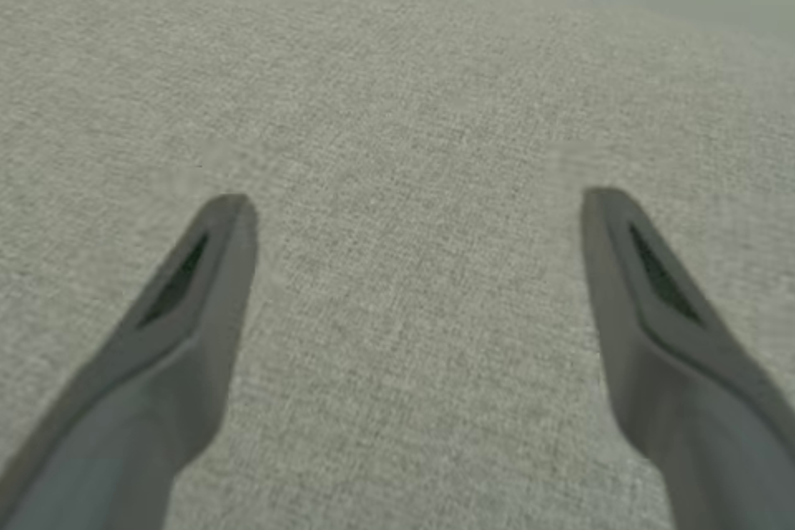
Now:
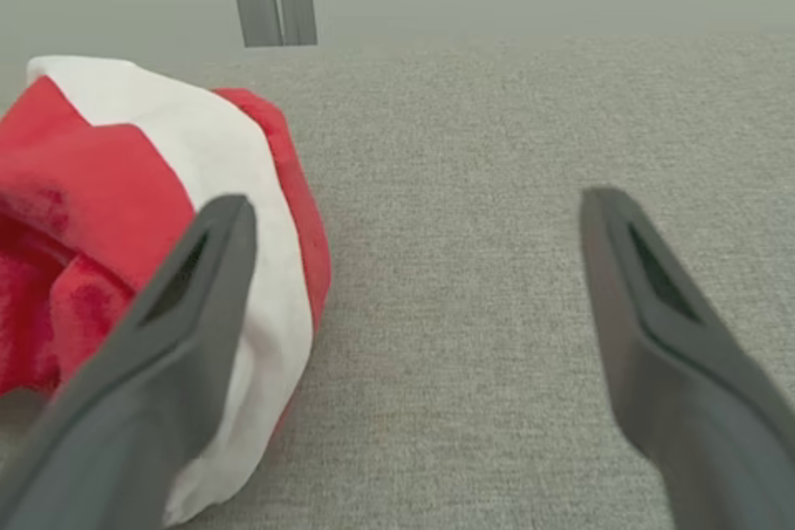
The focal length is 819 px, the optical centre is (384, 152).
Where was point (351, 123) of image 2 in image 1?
[764, 186]
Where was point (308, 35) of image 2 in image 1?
out of view
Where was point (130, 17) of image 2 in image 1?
out of view
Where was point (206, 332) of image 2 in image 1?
on the gripper
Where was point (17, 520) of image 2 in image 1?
on the gripper
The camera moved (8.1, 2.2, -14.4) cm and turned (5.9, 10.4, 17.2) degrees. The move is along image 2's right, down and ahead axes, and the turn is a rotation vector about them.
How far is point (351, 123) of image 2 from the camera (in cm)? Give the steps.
Match in image 1: (764, 186)
Lens distortion: small
With the camera's turn undone = (764, 186) rotated by (-5.9, -10.4, -17.2) degrees = (604, 179)
Parallax in x = 604 − 351 = 253 px
Pixels from centre = 604 − 384 = 220 px
Depth = (focal length × move right − pixels from centre × move ahead) / parallax = (819 × 8.1 − 220 × (-14.4)) / 253 = (6633.9 − (-3168)) / 253 = 9801.9 / 253 = 38.7 cm
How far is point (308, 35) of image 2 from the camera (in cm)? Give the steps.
Match in image 1: out of view, so can't triangulate
Depth ≈ 81.5 cm
